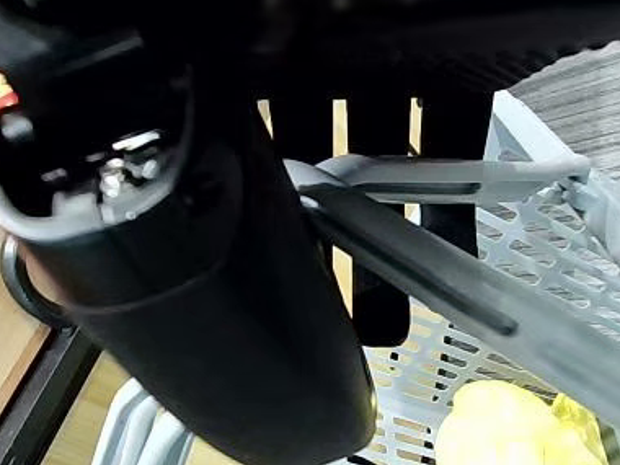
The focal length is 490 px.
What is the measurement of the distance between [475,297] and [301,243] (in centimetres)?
3.2

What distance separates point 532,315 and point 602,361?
1.4 centimetres

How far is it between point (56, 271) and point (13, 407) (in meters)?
0.314

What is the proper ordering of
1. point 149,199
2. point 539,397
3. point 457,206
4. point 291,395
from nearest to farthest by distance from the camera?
1. point 149,199
2. point 291,395
3. point 457,206
4. point 539,397

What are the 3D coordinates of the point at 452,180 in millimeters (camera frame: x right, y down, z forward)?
(31, -11, 104)

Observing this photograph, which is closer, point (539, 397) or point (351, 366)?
point (351, 366)

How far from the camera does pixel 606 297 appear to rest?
0.262 meters

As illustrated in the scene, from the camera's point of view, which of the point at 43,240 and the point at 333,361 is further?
the point at 333,361

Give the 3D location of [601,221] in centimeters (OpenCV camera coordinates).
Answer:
(10.2, -0.4, 16.8)

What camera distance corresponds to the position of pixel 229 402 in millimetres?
65

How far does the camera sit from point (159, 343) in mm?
55

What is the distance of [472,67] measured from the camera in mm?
67

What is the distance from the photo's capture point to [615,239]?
0.162m

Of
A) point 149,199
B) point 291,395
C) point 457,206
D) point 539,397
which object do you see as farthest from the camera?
point 539,397

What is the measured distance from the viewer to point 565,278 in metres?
0.254

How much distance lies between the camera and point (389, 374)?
0.350 metres

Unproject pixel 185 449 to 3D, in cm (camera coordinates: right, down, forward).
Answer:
(-3.9, 6.8, 15.4)

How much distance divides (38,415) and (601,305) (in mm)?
340

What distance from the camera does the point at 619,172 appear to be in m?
0.764

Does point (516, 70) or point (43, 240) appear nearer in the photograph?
point (43, 240)

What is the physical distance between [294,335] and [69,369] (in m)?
0.316

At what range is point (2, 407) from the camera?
0.301 metres

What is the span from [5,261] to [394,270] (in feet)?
0.986
